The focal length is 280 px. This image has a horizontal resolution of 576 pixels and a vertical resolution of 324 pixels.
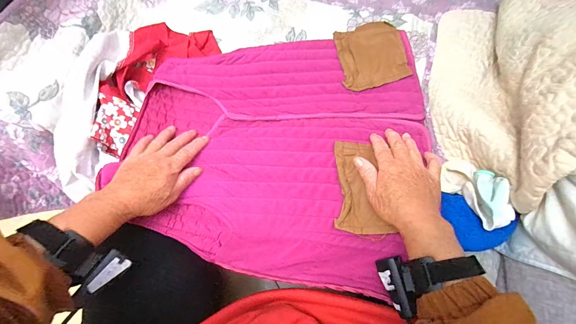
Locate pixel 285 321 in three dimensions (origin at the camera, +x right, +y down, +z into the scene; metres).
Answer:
(-0.004, 0.230, 0.402)

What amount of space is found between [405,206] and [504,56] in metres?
0.330

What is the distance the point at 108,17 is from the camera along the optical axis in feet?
1.800

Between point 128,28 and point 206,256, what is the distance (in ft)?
1.663

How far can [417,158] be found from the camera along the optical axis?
400 millimetres

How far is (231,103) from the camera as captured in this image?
1.586 ft

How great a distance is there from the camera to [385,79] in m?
0.486

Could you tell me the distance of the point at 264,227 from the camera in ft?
1.332

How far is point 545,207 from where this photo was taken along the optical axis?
1.004 feet

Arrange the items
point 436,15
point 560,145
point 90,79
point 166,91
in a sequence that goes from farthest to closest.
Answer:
point 436,15, point 166,91, point 90,79, point 560,145

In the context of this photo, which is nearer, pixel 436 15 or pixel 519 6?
pixel 519 6

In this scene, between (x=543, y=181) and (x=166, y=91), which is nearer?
(x=543, y=181)

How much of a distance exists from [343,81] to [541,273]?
1.233 ft

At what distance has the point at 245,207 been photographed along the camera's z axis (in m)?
0.414

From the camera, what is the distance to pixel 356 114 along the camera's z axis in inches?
18.18

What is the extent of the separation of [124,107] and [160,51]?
144 millimetres

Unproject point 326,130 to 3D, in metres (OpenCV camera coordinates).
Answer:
(0.063, -0.051, 0.452)

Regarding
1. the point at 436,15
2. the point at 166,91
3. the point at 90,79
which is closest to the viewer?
the point at 90,79

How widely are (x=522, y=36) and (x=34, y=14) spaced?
2.641 ft

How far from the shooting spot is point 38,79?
17.47 inches

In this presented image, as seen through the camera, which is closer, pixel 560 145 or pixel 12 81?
pixel 560 145

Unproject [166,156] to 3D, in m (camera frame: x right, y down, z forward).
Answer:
(-0.182, -0.008, 0.416)

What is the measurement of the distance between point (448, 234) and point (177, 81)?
1.577ft
